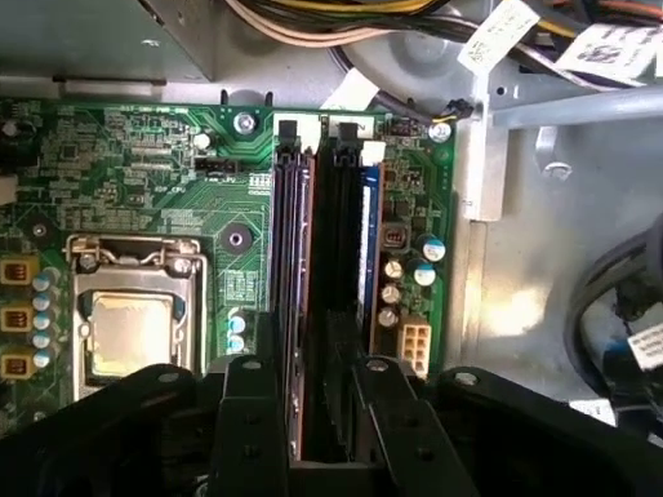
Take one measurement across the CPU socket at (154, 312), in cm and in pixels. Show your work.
Actual size ≈ 5.0 cm
Opposite edges: (73, 317), (205, 310)
Size in the image = √((205 − 73)² + (317 − 310)²) = 132 px
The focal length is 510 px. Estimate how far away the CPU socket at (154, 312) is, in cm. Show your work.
Depth = focal length × actual size / size in the image = 510 × 5.0 / 132 = 19.3 cm
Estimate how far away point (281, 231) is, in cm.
17.8
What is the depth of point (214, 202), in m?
0.19
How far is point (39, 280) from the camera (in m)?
0.19
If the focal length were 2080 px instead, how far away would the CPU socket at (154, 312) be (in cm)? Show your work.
Depth = focal length × actual size / size in the image = 2080 × 5.0 / 132 = 78.8 cm
